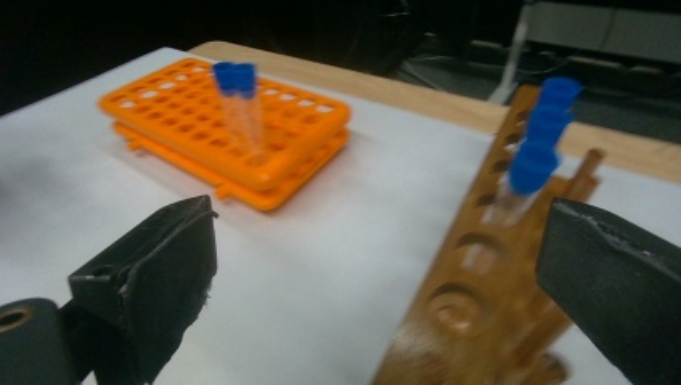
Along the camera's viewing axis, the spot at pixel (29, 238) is 29 centimeters out.
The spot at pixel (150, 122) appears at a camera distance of 32 centimeters.
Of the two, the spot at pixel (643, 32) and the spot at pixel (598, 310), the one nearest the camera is the spot at pixel (598, 310).
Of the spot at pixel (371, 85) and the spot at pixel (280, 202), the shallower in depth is the spot at pixel (280, 202).
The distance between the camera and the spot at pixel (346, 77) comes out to 51 centimeters.
